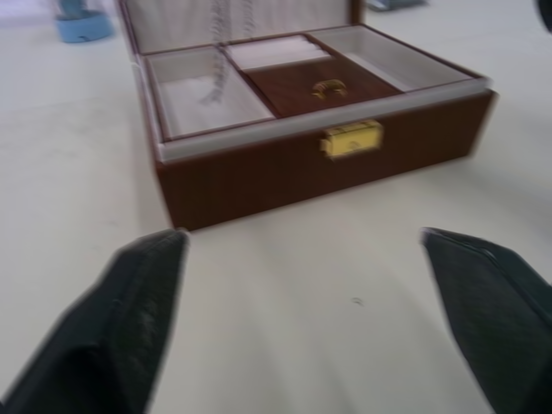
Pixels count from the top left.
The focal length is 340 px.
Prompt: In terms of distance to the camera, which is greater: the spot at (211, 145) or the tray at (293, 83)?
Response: tray at (293, 83)

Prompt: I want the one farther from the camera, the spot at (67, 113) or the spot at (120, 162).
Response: spot at (67, 113)

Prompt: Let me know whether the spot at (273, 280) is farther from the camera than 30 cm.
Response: No.

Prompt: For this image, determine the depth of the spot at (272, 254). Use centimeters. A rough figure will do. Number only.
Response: 19

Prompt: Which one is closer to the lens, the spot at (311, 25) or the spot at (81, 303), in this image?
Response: spot at (81, 303)

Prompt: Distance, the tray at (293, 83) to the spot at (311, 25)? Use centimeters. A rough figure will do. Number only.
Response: 16

